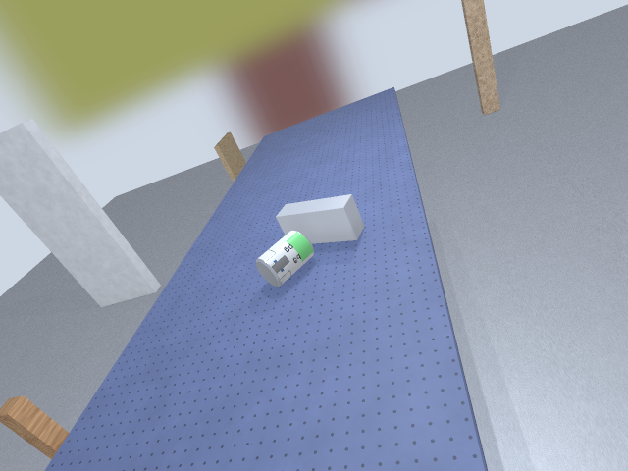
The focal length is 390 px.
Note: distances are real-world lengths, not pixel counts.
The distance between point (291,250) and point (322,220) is 10 cm.
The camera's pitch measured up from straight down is 62 degrees.
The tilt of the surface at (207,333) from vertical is 90 degrees.
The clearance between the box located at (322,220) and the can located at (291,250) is 3 cm.
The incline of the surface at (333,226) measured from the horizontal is 90 degrees.
